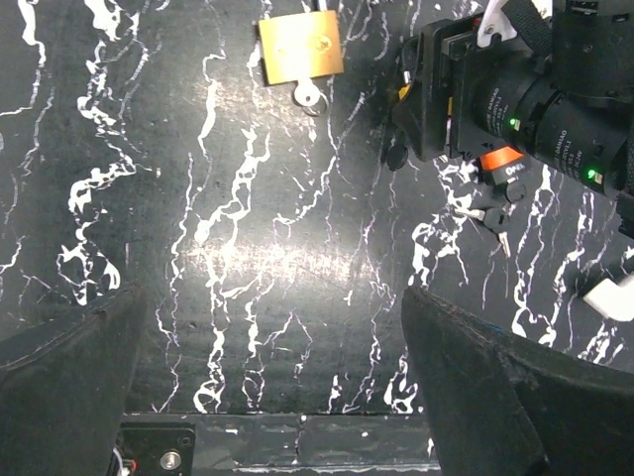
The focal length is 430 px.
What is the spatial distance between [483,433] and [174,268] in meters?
0.329

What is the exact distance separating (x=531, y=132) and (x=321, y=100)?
0.599 ft

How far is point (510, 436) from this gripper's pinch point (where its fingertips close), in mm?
85

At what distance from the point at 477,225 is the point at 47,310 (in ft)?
1.393

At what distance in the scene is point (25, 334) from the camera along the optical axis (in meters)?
0.090

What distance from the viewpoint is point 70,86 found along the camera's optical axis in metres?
0.322

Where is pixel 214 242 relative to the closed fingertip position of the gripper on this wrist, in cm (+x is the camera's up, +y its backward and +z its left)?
(1.5, -23.6, 7.8)

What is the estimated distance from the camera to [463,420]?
0.341ft

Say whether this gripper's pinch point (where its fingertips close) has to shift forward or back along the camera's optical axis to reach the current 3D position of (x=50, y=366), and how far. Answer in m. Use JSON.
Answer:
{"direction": "back", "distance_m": 0.066}

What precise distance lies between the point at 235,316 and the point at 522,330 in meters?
0.334

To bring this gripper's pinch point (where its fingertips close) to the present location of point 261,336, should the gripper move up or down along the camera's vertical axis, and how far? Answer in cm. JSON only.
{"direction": "down", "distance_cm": 7.8}

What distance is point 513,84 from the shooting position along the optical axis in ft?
0.891

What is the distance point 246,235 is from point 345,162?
0.376 ft

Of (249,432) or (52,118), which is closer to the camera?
(52,118)

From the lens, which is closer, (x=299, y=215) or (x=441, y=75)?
(x=441, y=75)

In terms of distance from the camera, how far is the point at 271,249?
1.317 ft

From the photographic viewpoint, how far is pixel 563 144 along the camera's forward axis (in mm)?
243

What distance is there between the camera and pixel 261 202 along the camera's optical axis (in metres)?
0.389

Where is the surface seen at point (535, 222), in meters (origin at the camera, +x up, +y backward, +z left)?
(0.016, -0.482, -0.235)

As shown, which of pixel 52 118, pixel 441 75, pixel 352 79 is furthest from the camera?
pixel 352 79

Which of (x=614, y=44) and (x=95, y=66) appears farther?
(x=95, y=66)

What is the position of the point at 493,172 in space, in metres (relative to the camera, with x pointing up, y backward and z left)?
(0.063, -0.428, -0.170)

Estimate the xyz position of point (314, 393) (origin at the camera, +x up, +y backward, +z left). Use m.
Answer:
(-0.163, -0.450, 0.003)

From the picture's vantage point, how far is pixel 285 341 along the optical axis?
1.402 ft

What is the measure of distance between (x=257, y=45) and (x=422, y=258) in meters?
0.259

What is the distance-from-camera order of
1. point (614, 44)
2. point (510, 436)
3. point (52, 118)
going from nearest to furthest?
point (510, 436) → point (614, 44) → point (52, 118)

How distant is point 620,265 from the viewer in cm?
53.2
